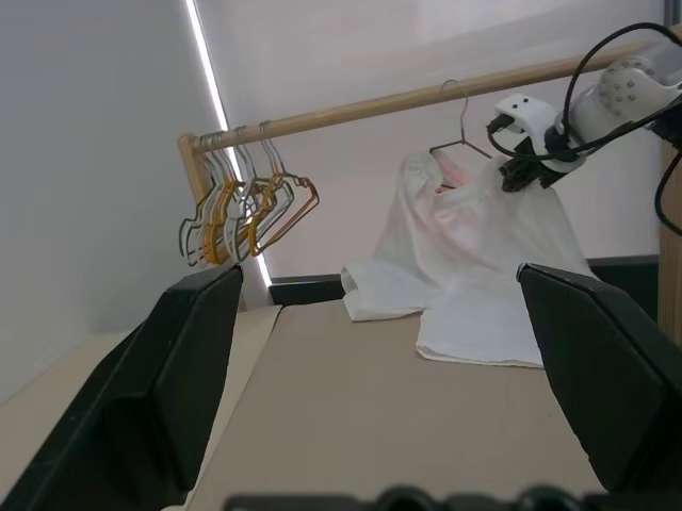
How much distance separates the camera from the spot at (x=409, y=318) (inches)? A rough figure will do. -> Close to 24 in.
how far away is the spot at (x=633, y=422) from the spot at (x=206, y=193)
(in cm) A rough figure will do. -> They're about 73 cm apart.
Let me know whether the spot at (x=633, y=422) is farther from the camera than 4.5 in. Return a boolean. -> False
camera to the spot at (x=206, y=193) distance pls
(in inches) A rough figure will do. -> 29 in, roughly.
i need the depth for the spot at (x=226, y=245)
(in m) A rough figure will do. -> About 0.63 m from the camera.
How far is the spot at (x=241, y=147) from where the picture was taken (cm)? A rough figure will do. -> About 73 cm from the camera.
